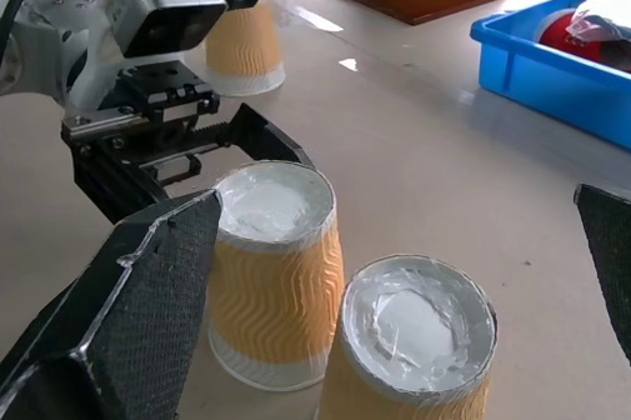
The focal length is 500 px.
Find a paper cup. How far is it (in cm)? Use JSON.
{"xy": [276, 280], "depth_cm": 19.4}
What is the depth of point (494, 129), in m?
0.426
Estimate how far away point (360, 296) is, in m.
0.168
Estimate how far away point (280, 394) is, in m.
0.226
